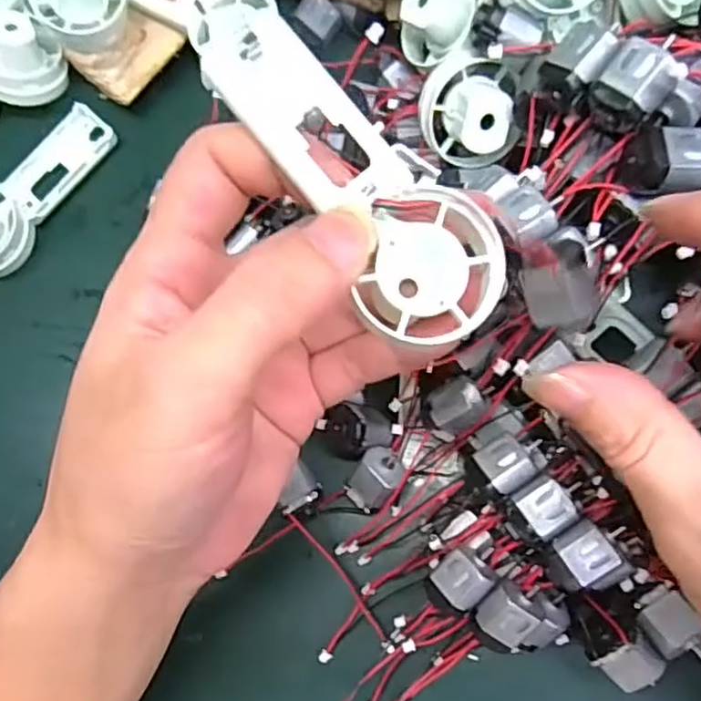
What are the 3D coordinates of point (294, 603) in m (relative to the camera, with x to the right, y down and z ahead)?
(-0.024, 0.109, 0.276)

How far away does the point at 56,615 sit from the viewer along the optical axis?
0.570ft

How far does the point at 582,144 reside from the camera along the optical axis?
0.241m

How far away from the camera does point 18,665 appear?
18.1cm

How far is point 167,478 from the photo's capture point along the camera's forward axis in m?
0.150

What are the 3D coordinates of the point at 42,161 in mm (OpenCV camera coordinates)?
(-147, -87, 335)

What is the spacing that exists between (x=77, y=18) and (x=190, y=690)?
0.965 feet

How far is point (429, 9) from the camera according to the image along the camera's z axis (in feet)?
0.897

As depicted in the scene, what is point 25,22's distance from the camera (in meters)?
0.329

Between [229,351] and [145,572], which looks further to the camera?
[145,572]

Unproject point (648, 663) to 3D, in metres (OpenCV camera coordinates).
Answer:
(0.103, 0.108, 0.222)

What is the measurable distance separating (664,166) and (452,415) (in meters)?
0.102

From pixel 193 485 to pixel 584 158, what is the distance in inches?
6.76

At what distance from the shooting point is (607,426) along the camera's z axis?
168 millimetres

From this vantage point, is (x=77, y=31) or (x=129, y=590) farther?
(x=77, y=31)

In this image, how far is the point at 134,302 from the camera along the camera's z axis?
0.173 m

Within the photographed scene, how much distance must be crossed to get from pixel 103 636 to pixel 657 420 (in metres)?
0.159

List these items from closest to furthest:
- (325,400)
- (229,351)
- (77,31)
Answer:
(229,351) → (325,400) → (77,31)

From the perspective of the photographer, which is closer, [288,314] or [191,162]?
[288,314]

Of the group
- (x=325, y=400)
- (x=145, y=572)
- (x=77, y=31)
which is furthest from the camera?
(x=77, y=31)

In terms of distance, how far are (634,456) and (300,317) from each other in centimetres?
8.9

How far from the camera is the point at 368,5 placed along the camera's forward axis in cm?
31.6

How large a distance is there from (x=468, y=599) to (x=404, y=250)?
126 mm
